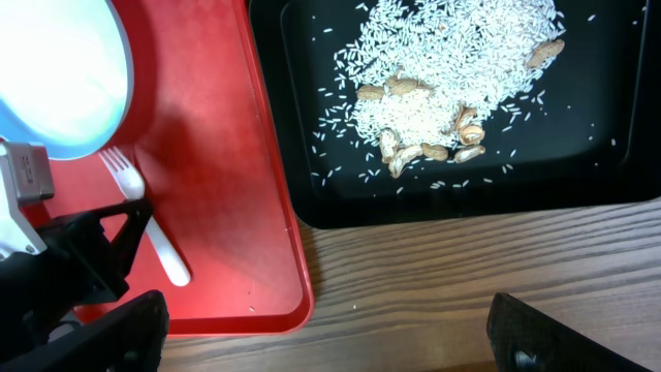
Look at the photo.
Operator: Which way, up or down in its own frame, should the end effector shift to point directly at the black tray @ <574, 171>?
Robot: down
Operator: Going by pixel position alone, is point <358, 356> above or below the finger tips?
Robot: below
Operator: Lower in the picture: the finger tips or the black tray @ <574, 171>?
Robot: the finger tips
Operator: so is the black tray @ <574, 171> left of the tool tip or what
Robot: no
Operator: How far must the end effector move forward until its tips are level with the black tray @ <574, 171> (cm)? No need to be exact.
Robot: 17 centimetres
